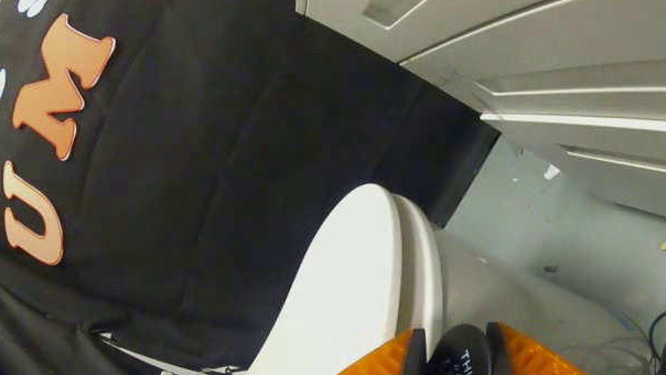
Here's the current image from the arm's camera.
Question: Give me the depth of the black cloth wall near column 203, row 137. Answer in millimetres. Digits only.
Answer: 900

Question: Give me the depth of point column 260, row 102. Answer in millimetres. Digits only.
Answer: 892

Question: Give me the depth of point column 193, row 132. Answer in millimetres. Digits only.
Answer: 890

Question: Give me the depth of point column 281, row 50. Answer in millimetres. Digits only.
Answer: 844

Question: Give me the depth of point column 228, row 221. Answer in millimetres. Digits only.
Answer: 1004

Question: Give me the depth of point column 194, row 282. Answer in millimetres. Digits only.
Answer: 1053

